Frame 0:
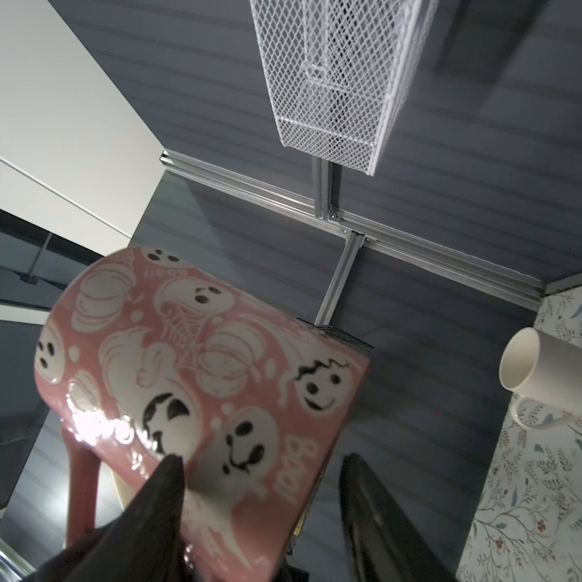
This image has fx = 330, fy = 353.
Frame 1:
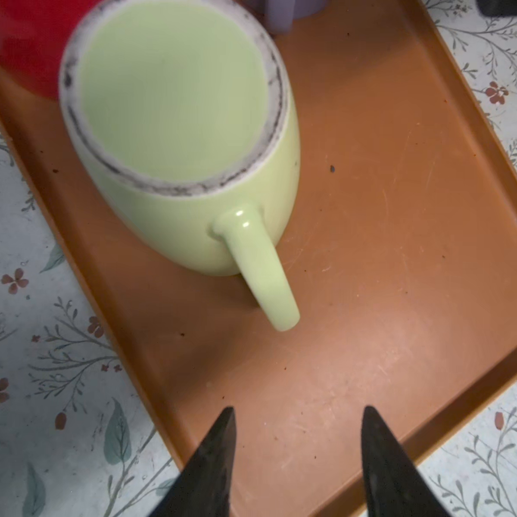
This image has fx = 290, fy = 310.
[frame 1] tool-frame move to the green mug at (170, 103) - 0.033 m to the left / 0.088 m up / 0.026 m forward
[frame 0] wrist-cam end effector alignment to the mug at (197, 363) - 0.021 m to the left / 0.016 m up
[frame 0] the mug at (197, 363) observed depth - 0.109 m
